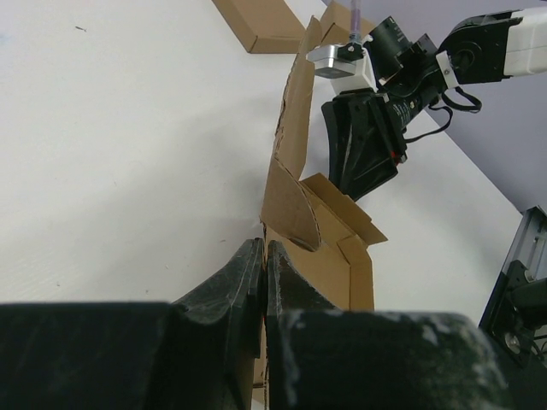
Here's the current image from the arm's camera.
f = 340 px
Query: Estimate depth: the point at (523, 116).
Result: about 65.5 centimeters
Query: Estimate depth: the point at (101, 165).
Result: about 34.0 centimeters
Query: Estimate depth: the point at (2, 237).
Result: about 27.1 centimeters
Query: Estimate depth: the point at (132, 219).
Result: about 32.7 centimeters
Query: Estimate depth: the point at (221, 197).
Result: about 38.5 centimeters
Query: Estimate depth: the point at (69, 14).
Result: about 42.0 centimeters
